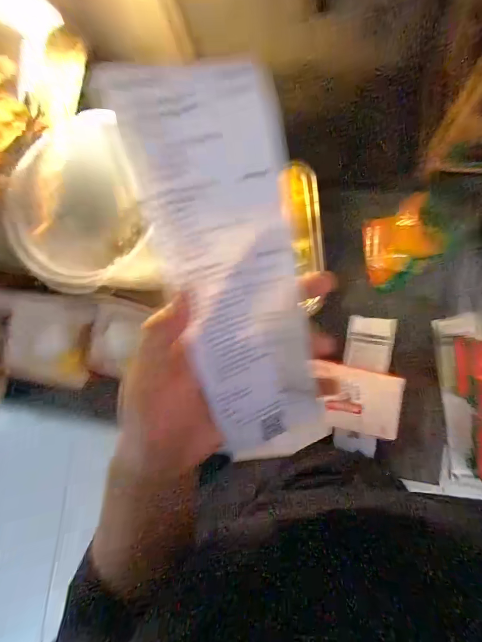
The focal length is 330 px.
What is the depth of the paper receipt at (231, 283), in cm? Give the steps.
Opposite edges: (175, 67), (314, 443)
Actual span ≈ 25.5 cm
Span in pixels = √((314 − 175)² + (443 − 67)²) = 401 px
Distance = focal length × actual span ÷ span in pixels = 330 × 25.5 ÷ 401 = 21.0 cm
